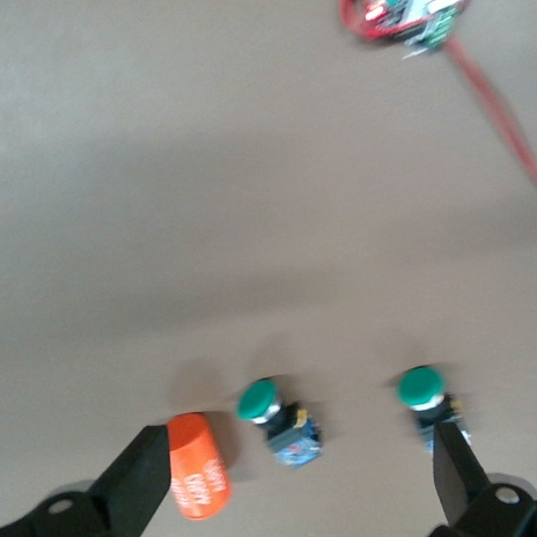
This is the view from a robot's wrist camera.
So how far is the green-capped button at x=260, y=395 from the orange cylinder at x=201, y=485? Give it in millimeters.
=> 97 mm or so.
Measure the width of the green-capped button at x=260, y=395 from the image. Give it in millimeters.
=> 38 mm
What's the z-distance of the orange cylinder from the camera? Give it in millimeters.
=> The depth is 381 mm.
